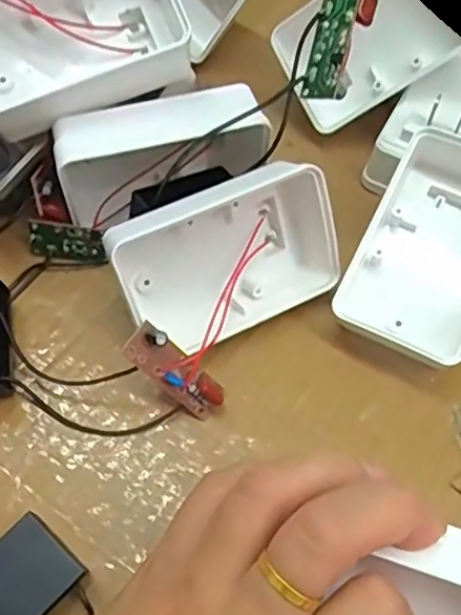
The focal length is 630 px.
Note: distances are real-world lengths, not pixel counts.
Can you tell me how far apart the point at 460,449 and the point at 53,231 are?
195 millimetres

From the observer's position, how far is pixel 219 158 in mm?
302

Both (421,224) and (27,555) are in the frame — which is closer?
(27,555)

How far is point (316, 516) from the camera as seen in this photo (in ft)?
0.505

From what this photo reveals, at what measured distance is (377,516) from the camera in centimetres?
15.6

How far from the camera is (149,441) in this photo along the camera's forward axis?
24.4 centimetres

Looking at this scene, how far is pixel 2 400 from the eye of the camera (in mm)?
252

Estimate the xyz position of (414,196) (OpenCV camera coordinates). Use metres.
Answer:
(0.082, -0.050, 0.283)

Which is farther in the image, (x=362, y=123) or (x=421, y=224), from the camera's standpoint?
(x=362, y=123)

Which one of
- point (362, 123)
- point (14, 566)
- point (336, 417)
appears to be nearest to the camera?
point (14, 566)

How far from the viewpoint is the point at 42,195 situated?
0.889 feet

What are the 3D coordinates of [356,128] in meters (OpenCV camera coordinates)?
(0.063, -0.089, 0.318)

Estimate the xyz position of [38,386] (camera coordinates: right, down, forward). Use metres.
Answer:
(-0.078, 0.032, 0.254)

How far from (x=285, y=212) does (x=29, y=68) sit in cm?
12.2

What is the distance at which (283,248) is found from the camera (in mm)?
282

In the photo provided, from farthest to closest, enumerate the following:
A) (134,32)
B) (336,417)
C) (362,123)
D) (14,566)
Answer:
(362,123) > (134,32) > (336,417) > (14,566)

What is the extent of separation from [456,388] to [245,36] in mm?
233

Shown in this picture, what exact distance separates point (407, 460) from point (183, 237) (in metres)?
0.127

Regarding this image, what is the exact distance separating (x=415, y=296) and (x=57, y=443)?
160mm

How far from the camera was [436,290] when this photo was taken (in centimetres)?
27.1

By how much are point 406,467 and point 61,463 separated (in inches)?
5.25

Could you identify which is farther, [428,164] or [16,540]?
[428,164]

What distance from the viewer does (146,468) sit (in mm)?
238
